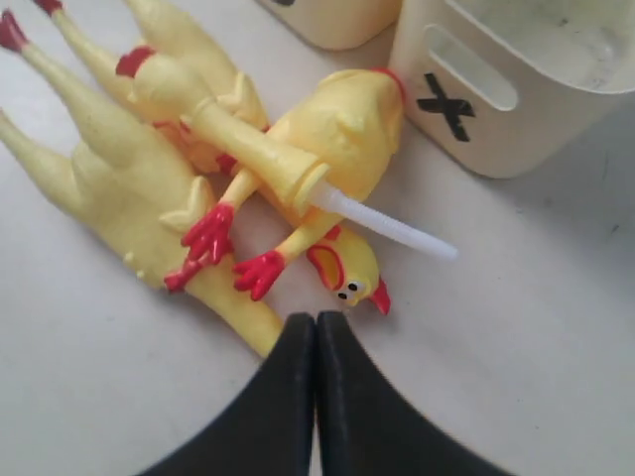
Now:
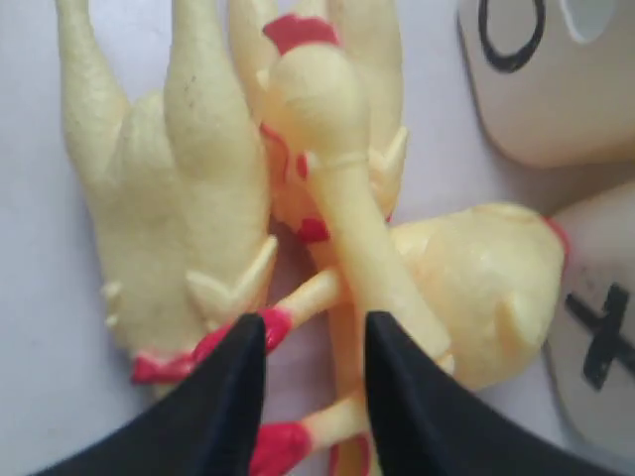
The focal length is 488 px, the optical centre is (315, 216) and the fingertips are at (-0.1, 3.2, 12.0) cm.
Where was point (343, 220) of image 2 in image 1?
[223, 137]
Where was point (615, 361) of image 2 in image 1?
[460, 117]
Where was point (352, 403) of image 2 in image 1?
[303, 229]
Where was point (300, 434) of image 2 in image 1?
[272, 254]
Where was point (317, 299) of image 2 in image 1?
[242, 188]
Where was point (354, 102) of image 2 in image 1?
[184, 75]
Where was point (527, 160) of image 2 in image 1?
[347, 42]
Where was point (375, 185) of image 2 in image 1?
[239, 113]
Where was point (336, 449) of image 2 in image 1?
[316, 262]
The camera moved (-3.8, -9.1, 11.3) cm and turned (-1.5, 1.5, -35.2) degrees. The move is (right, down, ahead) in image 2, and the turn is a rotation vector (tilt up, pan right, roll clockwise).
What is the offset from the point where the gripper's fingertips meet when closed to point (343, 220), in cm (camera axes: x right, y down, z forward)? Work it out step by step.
Same point in image 1: (223, 137)
Lens distortion: small
Corrected for the turn = (223, 137) rotated by (1.5, -1.5, 35.2) degrees = (277, 81)
Shift in y = 81 - 220 = -139 px
Pixels from centre = 81 - 216 = -135 px
Depth = (focal length * move down - pixels from centre * move ahead) / shift = (488 * (-9.1) - (-135) * 11.3) / (-139) = (-4440.8 - (-1525.5)) / (-139) = -2915.3 / (-139) = 21.0 cm
Right of the camera = (x - centre x) * depth / focal length = (343 - 315) * 21.0 / 488 = 1.2 cm
Down from the camera = (y - centre y) * depth / focal length = (220 - 216) * 21.0 / 488 = 0.2 cm
From the fingertips = (right, down, depth) - fingertips = (1.2, 0.2, 21.0) - (-0.1, 3.2, 12.0) = (1.3, -3.0, 9.0) cm
If I closed now, would that point be between the fingertips? no
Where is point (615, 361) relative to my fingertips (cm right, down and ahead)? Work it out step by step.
Same point in image 1: (460, 117)
Lens distortion: small
Corrected for the turn = (460, 117) rotated by (1.5, -1.5, 35.2) degrees = (481, 203)
Shift in y = 203 - 361 = -158 px
Pixels from centre = 203 - 216 = -13 px
Depth = (focal length * move down - pixels from centre * move ahead) / shift = (488 * (-9.1) - (-13) * 11.3) / (-158) = (-4440.8 - (-146.9)) / (-158) = -4293.9 / (-158) = 27.2 cm
Right of the camera ≈ 16.5 cm
Down from the camera ≈ 8.0 cm
From the fingertips = (right, down, depth) - fingertips = (16.5, 8.0, 27.2) - (-0.1, 3.2, 12.0) = (16.6, 4.8, 15.2) cm
If I closed now, would that point be between the fingertips? no
